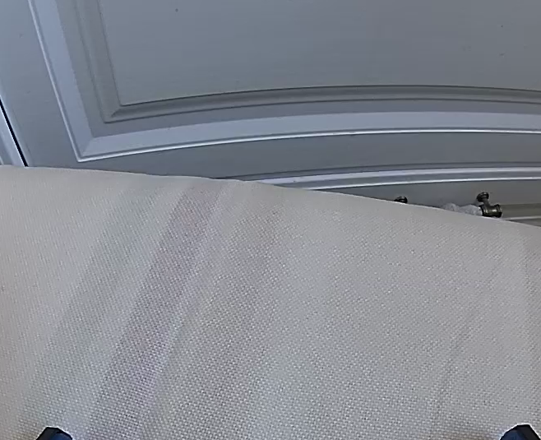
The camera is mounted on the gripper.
Say the depth of pixel [173, 309]. (Unit: millimetres)
Its depth is about 132 mm.
Say the depth of pixel [76, 40]. (Unit: millimetres)
Its depth is about 336 mm.
Say the depth of pixel [452, 161]. (Unit: millimetres)
Its depth is about 458 mm.
Say the depth of pixel [419, 275]. (Unit: millimetres)
Its depth is about 137 mm.
Say the depth of pixel [381, 388]. (Unit: millimetres)
Its depth is about 115 mm.
